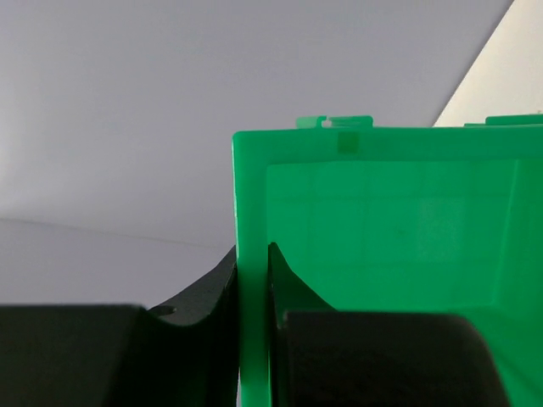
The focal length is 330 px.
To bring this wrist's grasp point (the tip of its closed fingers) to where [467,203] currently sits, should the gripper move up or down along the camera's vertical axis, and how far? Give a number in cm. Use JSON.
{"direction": "up", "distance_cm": 1.9}

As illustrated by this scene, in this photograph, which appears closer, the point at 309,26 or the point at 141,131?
the point at 309,26

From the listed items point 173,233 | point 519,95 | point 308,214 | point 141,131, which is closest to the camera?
point 308,214

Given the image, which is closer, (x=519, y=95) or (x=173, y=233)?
(x=519, y=95)

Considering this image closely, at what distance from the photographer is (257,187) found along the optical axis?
0.101m

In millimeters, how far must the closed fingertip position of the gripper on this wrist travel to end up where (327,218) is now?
61

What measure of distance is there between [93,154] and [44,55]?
179 mm

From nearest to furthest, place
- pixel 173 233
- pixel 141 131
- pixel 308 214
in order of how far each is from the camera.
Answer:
pixel 308 214, pixel 141 131, pixel 173 233

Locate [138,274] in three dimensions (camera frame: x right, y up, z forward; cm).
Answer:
(-28.4, -14.9, 71.5)

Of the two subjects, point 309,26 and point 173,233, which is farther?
point 173,233

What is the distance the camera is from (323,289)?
0.202 meters

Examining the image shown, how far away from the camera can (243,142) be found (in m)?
0.097

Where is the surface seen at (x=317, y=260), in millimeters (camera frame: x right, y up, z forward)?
(28, -33, 199)

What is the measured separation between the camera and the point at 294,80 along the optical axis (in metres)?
0.468

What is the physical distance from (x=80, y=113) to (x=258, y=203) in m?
0.526

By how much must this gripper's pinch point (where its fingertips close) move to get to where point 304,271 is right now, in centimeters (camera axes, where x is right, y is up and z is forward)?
(2.6, -2.2, 5.0)

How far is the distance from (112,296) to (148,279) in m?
0.077

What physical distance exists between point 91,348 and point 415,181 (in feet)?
0.635

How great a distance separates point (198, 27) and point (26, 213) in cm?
56.3

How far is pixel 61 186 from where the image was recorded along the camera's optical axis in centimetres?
63.9

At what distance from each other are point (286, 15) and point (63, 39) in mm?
291

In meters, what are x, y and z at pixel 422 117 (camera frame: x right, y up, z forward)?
(0.229, 0.133, 0.498)

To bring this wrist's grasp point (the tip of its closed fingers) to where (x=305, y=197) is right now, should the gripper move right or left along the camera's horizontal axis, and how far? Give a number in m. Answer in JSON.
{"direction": "right", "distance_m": 0.026}

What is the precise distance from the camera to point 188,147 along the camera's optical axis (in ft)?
1.874

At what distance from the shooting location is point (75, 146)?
0.565m

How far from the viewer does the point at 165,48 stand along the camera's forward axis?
441 mm

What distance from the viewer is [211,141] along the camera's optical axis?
1.835 feet
